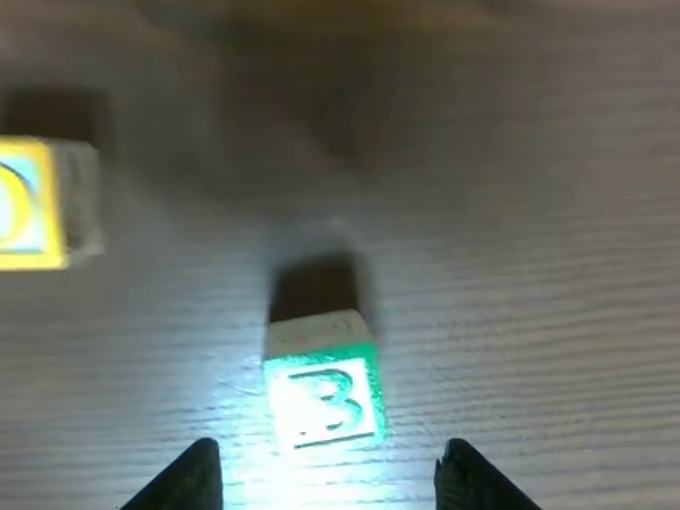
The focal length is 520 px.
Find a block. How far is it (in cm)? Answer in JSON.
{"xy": [8, 188], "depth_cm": 11.4}
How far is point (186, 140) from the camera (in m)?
0.144
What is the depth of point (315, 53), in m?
0.141
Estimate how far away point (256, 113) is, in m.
0.143
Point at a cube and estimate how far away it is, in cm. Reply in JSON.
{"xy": [323, 375], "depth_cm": 12.9}
